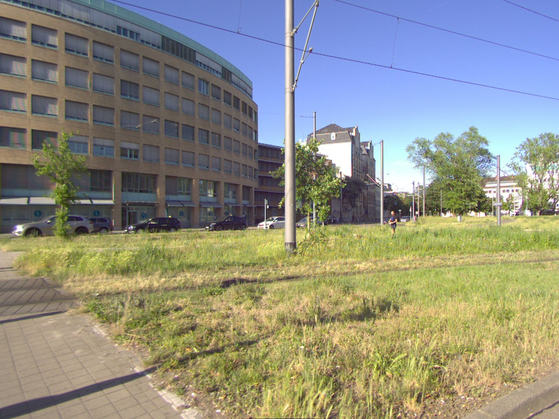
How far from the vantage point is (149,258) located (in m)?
9.29

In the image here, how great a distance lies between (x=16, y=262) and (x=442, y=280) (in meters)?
10.5

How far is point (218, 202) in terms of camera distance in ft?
174

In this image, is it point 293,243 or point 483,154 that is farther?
point 483,154

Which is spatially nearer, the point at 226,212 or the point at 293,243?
the point at 293,243

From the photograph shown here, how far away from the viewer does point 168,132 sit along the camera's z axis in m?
46.1

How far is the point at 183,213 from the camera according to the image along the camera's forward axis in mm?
48380

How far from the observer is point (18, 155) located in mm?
35551

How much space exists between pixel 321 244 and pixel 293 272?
582cm

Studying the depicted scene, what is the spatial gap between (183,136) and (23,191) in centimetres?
1913

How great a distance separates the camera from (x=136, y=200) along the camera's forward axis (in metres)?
43.0

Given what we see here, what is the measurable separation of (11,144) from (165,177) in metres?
16.2

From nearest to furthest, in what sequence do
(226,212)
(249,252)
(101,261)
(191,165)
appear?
(101,261)
(249,252)
(191,165)
(226,212)

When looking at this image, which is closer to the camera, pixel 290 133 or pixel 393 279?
pixel 393 279

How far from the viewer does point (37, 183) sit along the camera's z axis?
36.9 m

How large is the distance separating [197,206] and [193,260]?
41.2m

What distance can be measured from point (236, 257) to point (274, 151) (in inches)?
2665

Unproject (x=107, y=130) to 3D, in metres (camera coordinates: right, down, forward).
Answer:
(-19.90, -8.82, 40.38)

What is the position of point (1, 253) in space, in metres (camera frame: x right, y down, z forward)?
(-9.01, 1.38, 11.39)

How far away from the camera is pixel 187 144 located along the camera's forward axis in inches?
1900

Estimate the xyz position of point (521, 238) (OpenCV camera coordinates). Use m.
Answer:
(10.70, 1.23, 14.90)

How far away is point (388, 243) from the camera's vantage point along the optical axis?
13.1 m

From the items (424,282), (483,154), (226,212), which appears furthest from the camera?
(483,154)
